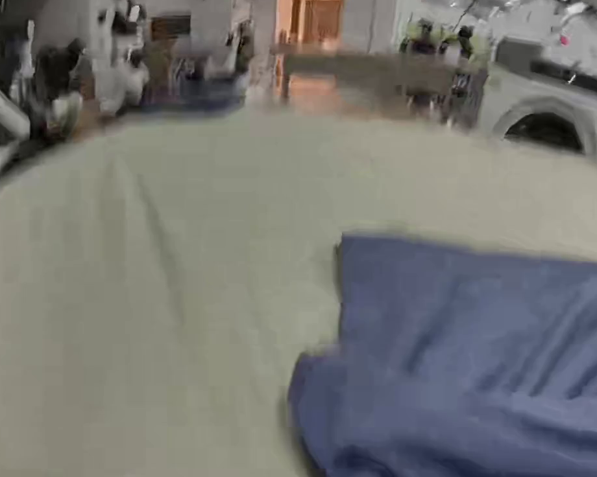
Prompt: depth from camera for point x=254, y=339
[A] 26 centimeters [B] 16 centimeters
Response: [A]

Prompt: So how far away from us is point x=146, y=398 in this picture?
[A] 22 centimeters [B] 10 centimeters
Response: [A]

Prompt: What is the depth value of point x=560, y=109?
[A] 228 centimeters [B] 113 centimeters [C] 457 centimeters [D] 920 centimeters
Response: [B]

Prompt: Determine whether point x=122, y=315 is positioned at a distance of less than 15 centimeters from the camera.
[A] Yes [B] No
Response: [B]

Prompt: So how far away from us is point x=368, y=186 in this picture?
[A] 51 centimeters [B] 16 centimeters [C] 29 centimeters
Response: [A]

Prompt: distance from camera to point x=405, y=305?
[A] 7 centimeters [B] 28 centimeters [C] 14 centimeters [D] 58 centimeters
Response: [B]

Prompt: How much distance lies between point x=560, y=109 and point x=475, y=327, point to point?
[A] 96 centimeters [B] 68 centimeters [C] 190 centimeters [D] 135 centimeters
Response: [D]

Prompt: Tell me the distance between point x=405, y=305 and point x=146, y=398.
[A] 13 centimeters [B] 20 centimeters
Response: [B]

